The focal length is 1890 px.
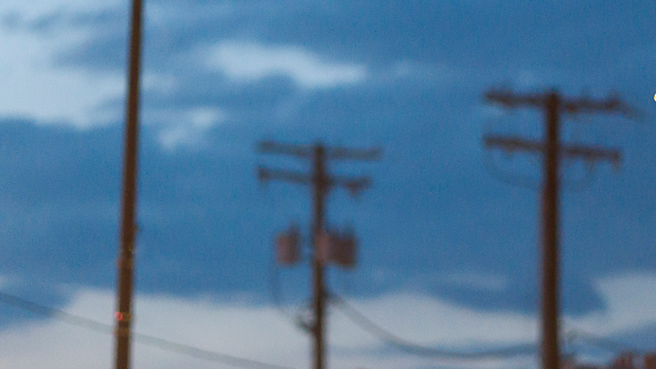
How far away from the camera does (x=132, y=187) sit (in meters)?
21.6

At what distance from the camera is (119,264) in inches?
831

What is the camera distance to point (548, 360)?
36488 mm

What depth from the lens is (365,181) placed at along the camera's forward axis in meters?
46.8
